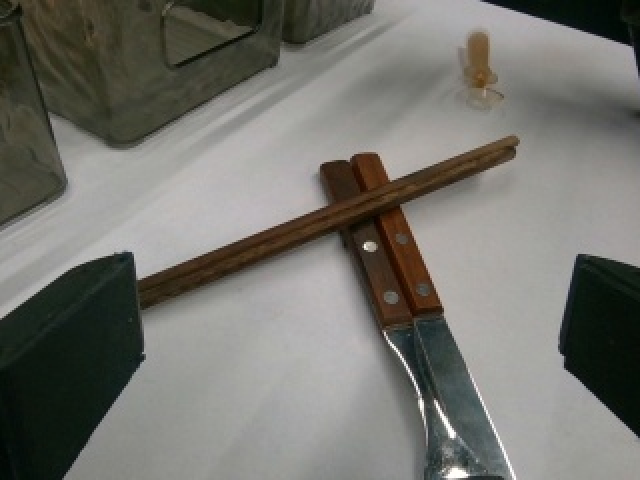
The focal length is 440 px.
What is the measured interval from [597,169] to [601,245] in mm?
79

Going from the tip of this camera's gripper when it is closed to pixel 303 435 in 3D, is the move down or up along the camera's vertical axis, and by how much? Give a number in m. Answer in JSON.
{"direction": "down", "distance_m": 0.055}

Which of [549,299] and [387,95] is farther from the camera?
[387,95]

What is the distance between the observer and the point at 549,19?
0.498 m

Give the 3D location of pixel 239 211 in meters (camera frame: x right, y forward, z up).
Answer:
(-0.038, 0.203, 0.014)

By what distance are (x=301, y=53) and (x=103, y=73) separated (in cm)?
17.5

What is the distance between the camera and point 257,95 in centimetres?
27.7

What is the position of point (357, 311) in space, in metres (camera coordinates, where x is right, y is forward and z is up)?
(0.015, 0.175, -0.029)

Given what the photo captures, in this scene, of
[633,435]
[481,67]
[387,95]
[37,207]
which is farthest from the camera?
[481,67]

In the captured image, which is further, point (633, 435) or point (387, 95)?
point (387, 95)

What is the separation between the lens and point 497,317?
185 millimetres

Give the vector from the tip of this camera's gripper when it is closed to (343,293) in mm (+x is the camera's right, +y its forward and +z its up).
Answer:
(2, 67, -14)

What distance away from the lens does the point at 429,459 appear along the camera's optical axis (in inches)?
5.33

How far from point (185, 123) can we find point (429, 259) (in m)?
0.153

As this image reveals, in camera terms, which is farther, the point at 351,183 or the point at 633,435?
the point at 351,183

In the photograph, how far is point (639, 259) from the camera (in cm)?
22.8

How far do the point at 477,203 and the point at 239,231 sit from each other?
0.130m

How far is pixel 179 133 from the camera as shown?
0.776ft

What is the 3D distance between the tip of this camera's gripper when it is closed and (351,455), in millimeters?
65

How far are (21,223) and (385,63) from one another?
0.275 m

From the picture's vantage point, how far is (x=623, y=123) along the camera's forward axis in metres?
0.337

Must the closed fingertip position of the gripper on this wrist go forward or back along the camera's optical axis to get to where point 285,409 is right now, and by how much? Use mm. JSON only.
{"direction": "forward", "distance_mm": 30}

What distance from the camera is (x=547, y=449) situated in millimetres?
149

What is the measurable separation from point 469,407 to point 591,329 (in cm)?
8.3

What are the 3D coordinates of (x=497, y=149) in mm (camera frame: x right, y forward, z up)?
(94, 231, 48)

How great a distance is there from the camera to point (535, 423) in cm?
15.5

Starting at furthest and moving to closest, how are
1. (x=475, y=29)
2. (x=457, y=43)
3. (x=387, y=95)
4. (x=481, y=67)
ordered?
1. (x=475, y=29)
2. (x=457, y=43)
3. (x=481, y=67)
4. (x=387, y=95)
